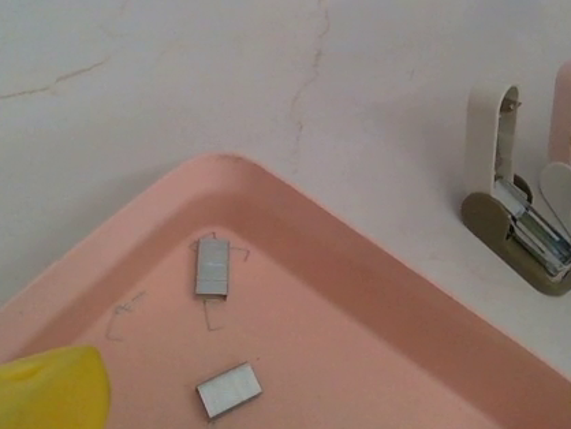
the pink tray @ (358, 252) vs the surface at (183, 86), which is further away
The surface at (183, 86).
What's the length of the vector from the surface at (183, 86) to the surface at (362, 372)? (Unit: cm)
16.9cm.
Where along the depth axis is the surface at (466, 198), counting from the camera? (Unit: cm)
26.1cm.
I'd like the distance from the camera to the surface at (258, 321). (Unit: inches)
8.6in.
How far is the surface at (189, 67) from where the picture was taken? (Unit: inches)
11.5in.
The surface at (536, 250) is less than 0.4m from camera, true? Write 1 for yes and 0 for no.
1
